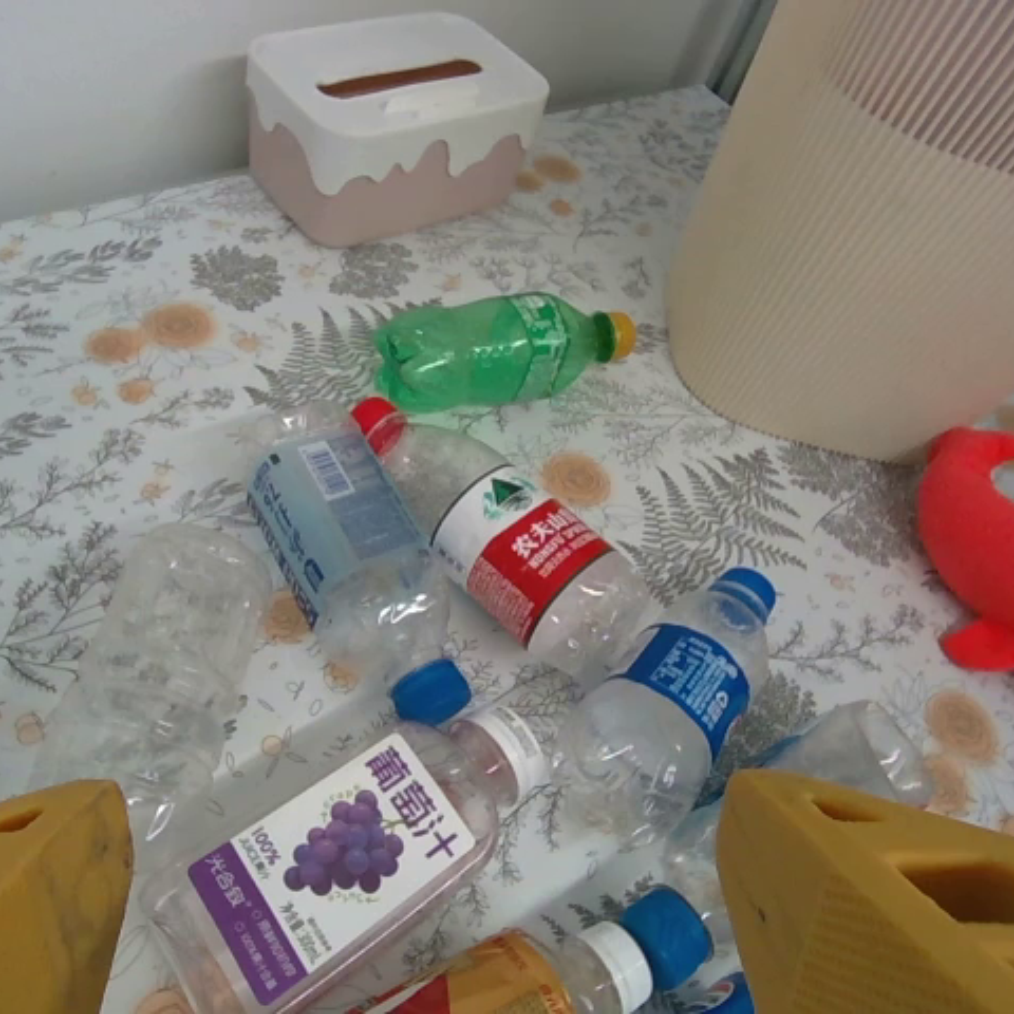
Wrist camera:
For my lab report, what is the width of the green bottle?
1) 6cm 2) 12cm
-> 1)
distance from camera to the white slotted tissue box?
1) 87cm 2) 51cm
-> 2)
